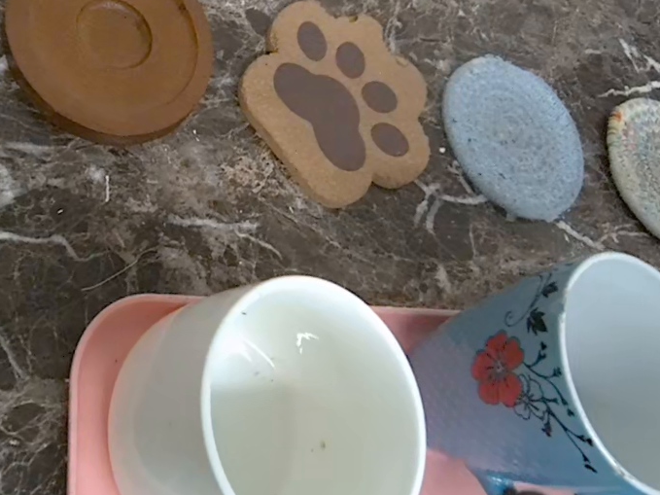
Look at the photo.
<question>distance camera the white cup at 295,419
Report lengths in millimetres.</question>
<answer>302 mm</answer>
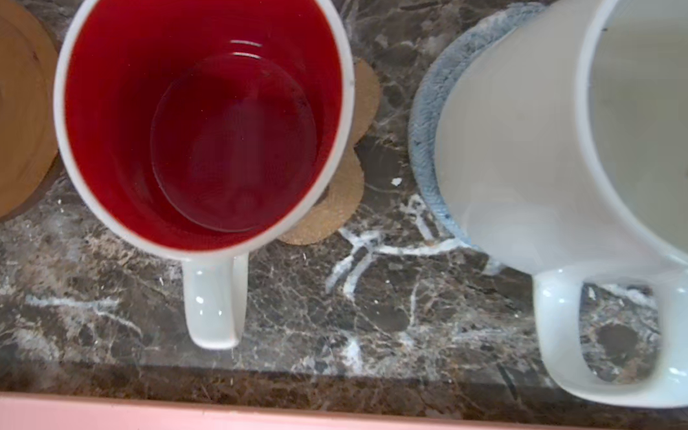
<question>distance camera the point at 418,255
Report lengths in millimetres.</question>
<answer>210 mm</answer>
